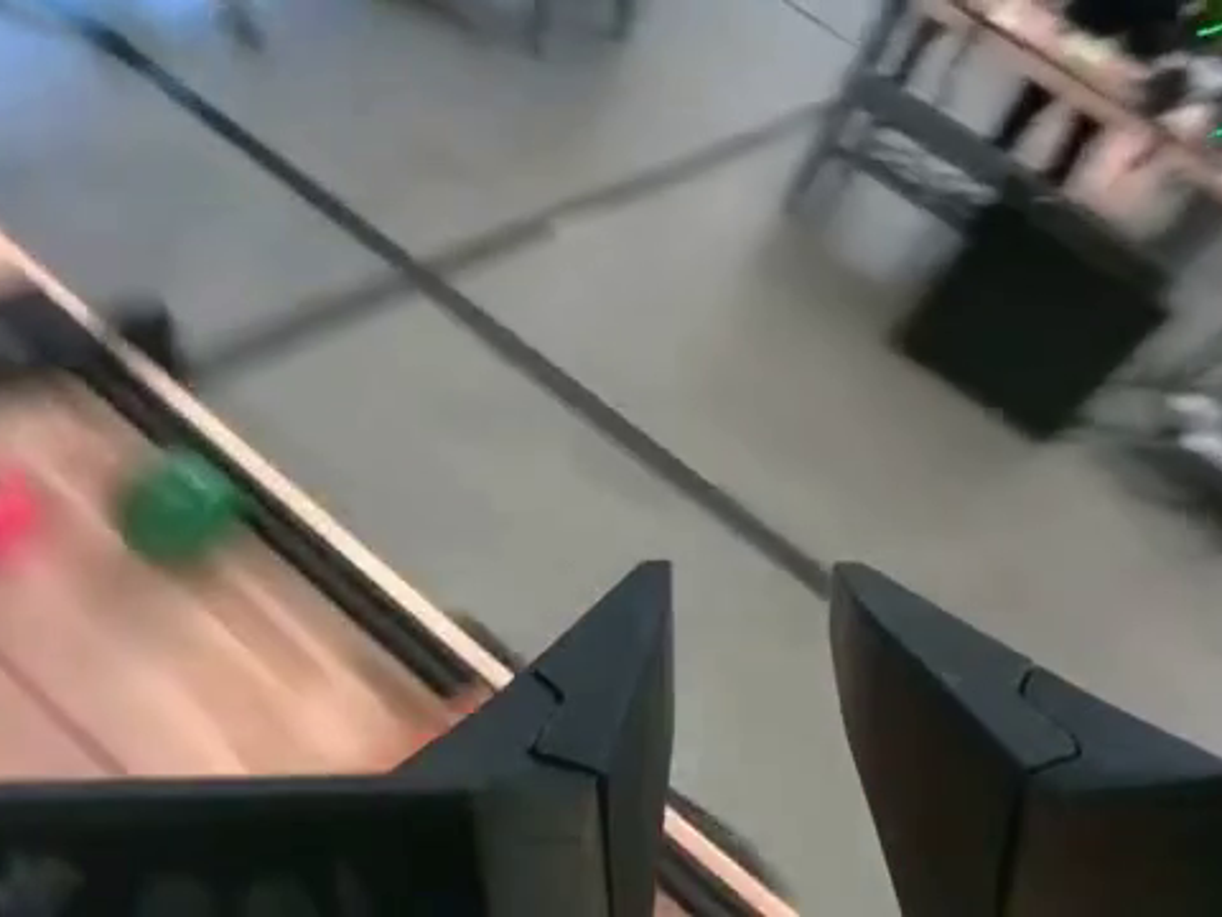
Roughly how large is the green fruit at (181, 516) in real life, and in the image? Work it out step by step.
Actual size ≈ 6.5 cm
Edges: (147, 470), (208, 551)
Size in pixels = √((208 - 147)² + (551 - 470)²) = 101 px
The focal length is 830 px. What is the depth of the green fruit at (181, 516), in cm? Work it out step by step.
Depth = focal length × actual size / size in pixels = 830 × 6.5 / 101 = 53.4 cm
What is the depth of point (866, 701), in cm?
9.1
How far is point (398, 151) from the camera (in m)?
2.341
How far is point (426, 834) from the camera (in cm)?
3.5
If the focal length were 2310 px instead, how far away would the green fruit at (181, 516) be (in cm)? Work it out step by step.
Depth = focal length × actual size / size in pixels = 2310 × 6.5 / 101 = 148.7 cm
